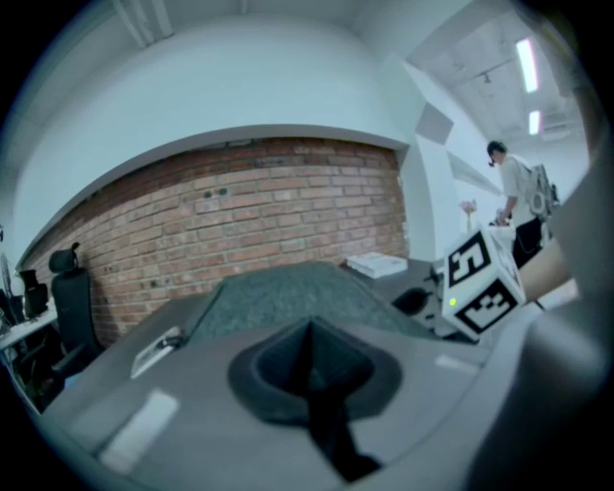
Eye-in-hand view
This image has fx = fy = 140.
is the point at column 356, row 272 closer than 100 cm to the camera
Yes.
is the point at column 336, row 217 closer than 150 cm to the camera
Yes.
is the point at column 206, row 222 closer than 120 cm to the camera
Yes.
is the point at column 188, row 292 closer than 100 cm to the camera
Yes.
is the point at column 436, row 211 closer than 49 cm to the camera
No.
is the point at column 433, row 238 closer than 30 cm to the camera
No.
